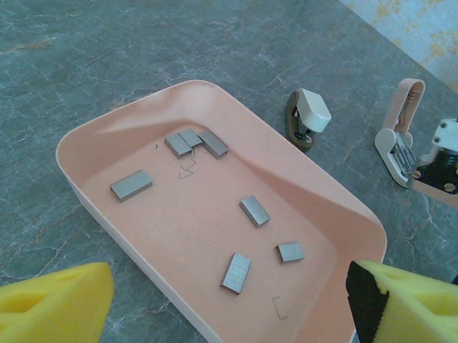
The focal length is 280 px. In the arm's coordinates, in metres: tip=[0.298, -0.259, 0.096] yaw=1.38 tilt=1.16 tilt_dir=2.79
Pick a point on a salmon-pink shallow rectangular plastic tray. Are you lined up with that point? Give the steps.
Salmon-pink shallow rectangular plastic tray: at (182, 229)
Going straight down, the gripper lands at: (180, 324)
Error right in the image ≈ -0.006 m
Error up in the image ≈ 0.057 m
Image right, in the arm's axes = (cos(yaw), sin(yaw)) = (cos(1.38), sin(1.38)) = (0.190, 0.982)
Image up, in the arm's axes = (-sin(yaw), cos(yaw)) = (-0.982, 0.190)
Move = error right × image right + error up × image up = -0.006 × (0.190, 0.982) + 0.057 × (-0.982, 0.190) = (-0.057, 0.005) m
Goal = tip + move = (0.298, -0.259) + (-0.057, 0.005) = (0.241, -0.254) m
Length of the move = √((-0.057)² + 0.005²) = 0.057 m
Lined up (within 0.02 m)? 0.057 ≥ 0.02, so no
